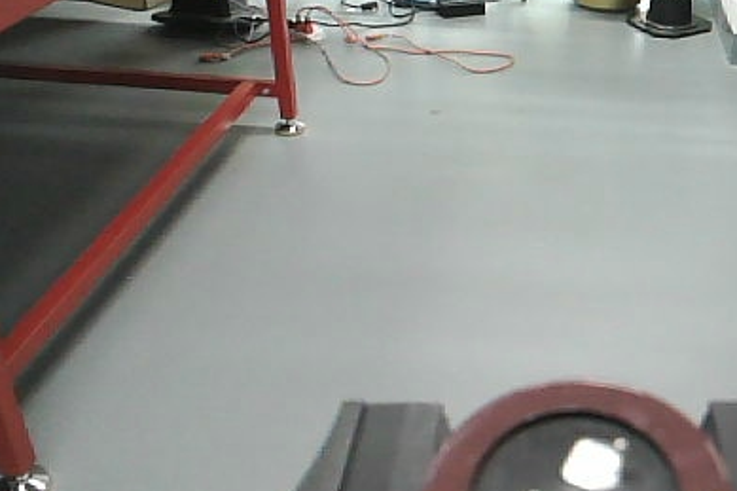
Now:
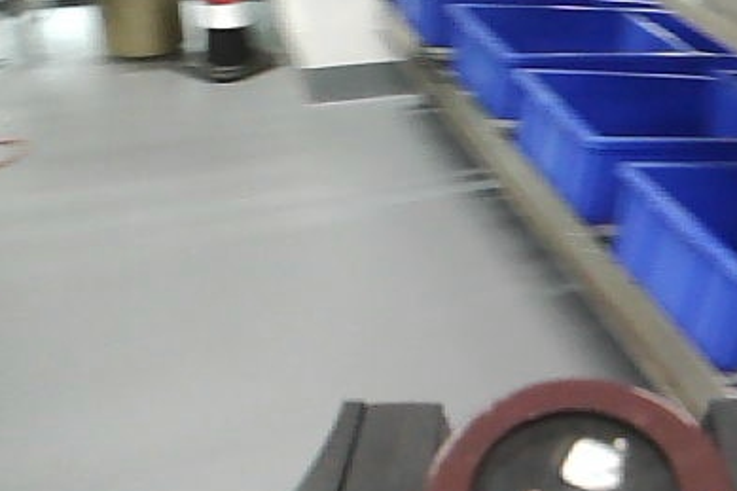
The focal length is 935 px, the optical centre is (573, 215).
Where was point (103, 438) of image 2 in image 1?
[271, 311]
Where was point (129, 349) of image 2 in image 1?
[290, 247]
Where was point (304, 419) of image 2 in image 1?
[434, 310]
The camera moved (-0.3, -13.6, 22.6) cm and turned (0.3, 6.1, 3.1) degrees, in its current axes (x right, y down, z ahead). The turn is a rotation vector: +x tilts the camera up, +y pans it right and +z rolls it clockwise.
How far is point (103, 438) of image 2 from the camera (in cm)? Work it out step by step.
In image 1: (271, 311)
Lens distortion: small
With the camera's turn undone = (271, 311) rotated by (-0.3, -6.1, -3.1) degrees = (163, 340)
Parallax in y = 340 - 438 = -98 px
Pixels from centre = 340 - 215 = 125 px
Depth = (focal length * move down - pixels from centre * move ahead) / parallax = (935 * (-13.6) - 125 * 22.6) / (-98) = (-12716 - 2825) / (-98) = -15541 / (-98) = 158.6 cm
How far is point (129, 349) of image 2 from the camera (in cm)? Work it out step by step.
In image 1: (290, 247)
Lens distortion: small
With the camera's turn undone = (290, 247) rotated by (-0.3, -6.1, -3.1) degrees = (180, 272)
Parallax in y = 272 - 349 = -77 px
Pixels from centre = 272 - 215 = 57 px
Depth = (focal length * move down - pixels from centre * move ahead) / parallax = (935 * (-13.6) - 57 * 22.6) / (-77) = (-12716 - 1288.2) / (-77) = -14004.2 / (-77) = 181.9 cm
